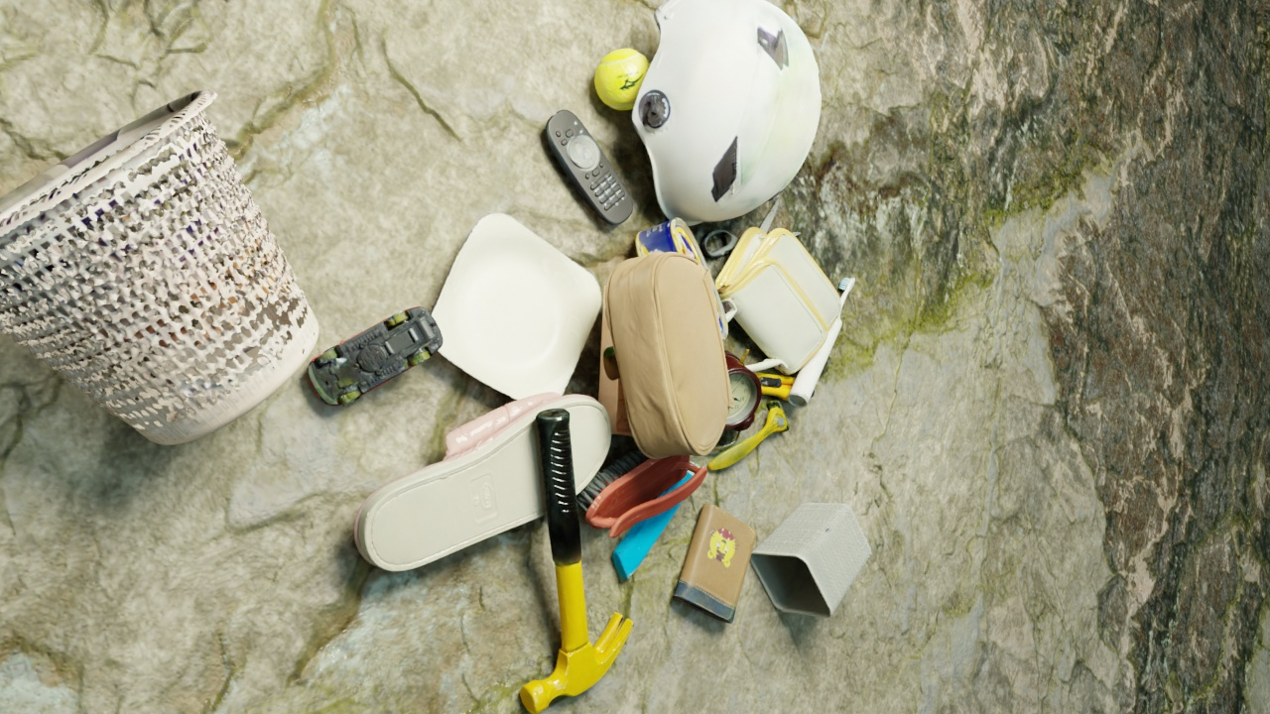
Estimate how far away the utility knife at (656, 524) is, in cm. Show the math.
Opposite edges: (693, 472), (617, 574)
True size across the view ≈ 14.1 cm
Size in the image = √((693 - 617)² + (574 - 472)²) = 127 px
Focal length ≈ 910 px
Depth = focal length × true size / size in the image = 910 × 14.1 / 127 = 101.0 cm
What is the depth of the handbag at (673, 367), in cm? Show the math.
Opposite edges: (654, 253), (671, 456)
True size across the view ≈ 20.6 cm
Size in the image = √((671 - 654)² + (456 - 253)²) = 204 px
Depth = focal length × true size / size in the image = 910 × 20.6 / 204 = 91.9 cm
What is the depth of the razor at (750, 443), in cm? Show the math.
Opposite edges: (779, 402), (711, 471)
True size across the view ≈ 11.6 cm
Size in the image = √((779 - 711)² + (471 - 402)²) = 97 px
Depth = focal length × true size / size in the image = 910 × 11.6 / 97 = 108.8 cm
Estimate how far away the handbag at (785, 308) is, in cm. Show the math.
Opposite edges: (735, 245), (823, 343)
True size across the view ≈ 15.7 cm
Size in the image = √((823 - 735)² + (343 - 245)²) = 132 px
Depth = focal length × true size / size in the image = 910 × 15.7 / 132 = 108.2 cm
